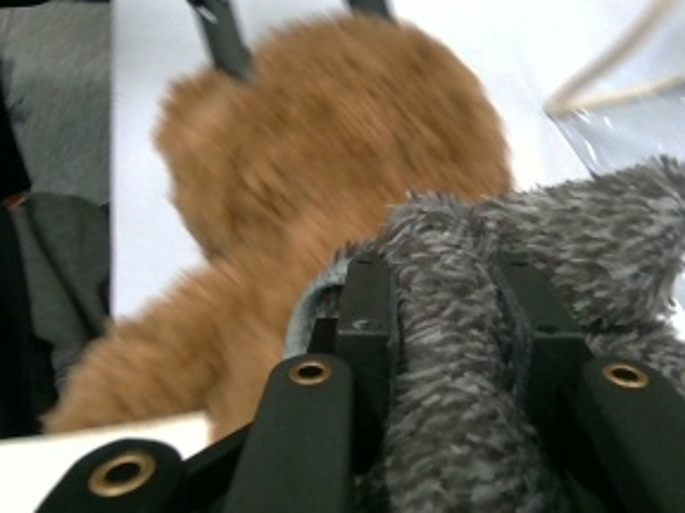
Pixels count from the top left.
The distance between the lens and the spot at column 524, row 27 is 39.3cm.
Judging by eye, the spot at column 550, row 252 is 10.7cm from the camera.
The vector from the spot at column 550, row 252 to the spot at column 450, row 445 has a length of 5.6cm.
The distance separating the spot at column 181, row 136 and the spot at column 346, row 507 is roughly 16.1cm.
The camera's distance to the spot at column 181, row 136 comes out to 18.6cm.
